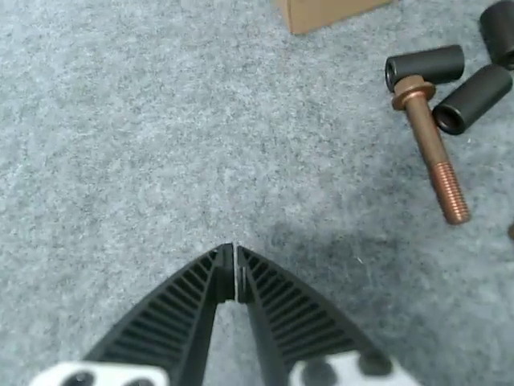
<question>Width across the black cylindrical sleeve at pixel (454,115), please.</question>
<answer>About 1.7cm</answer>
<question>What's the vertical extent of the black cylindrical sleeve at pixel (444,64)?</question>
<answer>About 1.8cm</answer>
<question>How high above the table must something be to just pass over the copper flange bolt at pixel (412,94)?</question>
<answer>About 1.7cm</answer>
